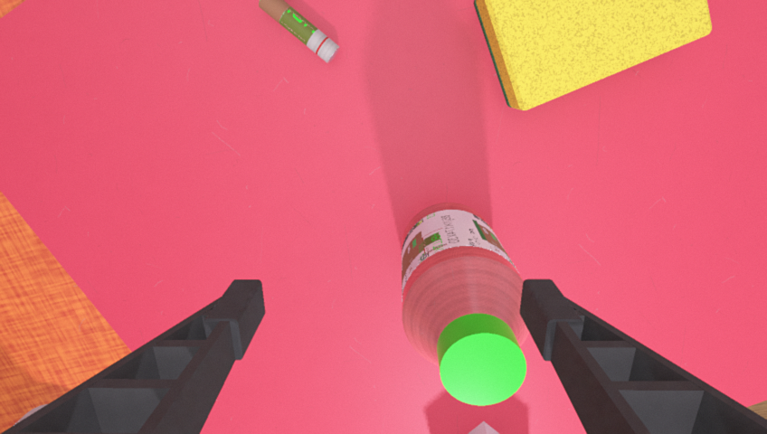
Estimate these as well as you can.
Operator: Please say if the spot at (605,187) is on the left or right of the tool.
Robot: right
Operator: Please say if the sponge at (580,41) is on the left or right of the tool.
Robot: right
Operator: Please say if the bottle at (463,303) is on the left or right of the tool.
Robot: right
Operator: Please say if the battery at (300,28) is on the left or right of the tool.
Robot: left
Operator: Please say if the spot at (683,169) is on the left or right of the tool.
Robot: right
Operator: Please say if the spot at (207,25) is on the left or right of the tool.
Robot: left
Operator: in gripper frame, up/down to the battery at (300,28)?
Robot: up by 0.086 m
